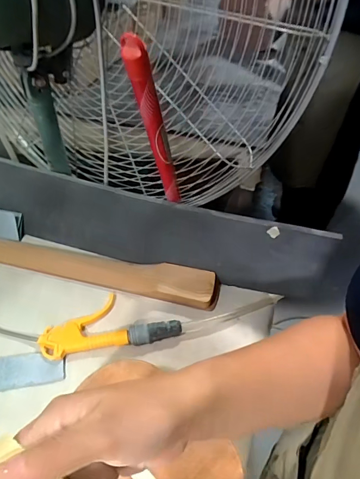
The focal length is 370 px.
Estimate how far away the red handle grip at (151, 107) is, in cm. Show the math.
Edge pixels: (129, 32), (172, 202)
Physical span: about 20.4 cm
Span in the image = sqrt((172 - 129)^2 + (202 - 32)^2) = 175 px
Depth = focal length * physical span / span in the image = 370 * 20.4 / 175 = 43.1 cm
